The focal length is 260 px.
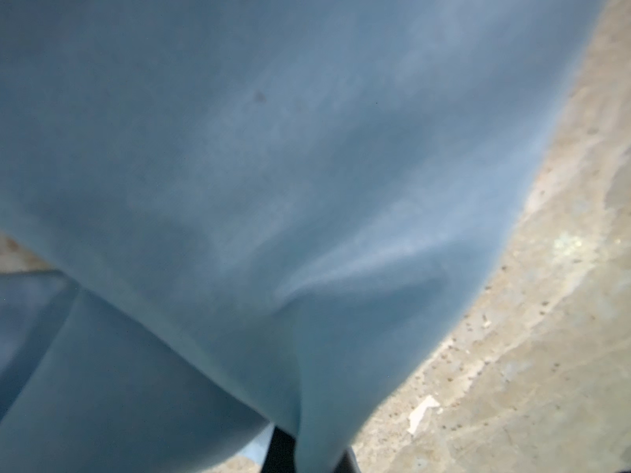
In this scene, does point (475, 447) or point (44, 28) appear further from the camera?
point (475, 447)

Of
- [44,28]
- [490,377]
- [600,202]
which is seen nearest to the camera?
[44,28]

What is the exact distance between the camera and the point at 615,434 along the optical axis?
0.386 ft

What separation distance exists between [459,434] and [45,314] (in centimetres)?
16.8

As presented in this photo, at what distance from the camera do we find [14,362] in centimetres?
8.3

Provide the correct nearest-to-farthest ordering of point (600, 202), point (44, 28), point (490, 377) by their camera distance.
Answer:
point (44, 28), point (600, 202), point (490, 377)

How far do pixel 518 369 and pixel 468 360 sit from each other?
2.0 centimetres

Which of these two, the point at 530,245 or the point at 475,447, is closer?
the point at 530,245

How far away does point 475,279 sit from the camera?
0.294 feet

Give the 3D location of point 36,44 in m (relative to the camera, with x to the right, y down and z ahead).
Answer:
(-0.067, -0.043, 0.061)

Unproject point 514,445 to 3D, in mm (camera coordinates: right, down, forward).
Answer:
(89, 87, 121)

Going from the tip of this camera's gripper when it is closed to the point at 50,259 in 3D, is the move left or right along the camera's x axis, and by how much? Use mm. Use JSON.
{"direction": "left", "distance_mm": 76}

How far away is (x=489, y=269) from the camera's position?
3.47 inches

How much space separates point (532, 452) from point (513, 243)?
104mm

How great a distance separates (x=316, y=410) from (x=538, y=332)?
0.08 meters

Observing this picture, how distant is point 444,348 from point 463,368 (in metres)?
0.01

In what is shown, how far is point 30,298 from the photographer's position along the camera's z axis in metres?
0.08

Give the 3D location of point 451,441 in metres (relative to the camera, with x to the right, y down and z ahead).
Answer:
(0.061, 0.086, 0.121)

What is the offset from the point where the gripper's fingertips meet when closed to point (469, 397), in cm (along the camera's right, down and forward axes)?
(6.8, 0.9, 1.8)

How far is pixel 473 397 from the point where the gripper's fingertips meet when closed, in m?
0.07

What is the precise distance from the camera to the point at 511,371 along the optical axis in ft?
0.34

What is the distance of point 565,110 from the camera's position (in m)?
0.07

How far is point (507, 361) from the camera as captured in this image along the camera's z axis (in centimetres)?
10.3

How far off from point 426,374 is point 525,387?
0.130 feet

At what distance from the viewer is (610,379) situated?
0.11 metres

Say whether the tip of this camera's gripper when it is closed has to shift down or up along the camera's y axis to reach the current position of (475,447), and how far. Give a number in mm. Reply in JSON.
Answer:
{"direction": "down", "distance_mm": 37}
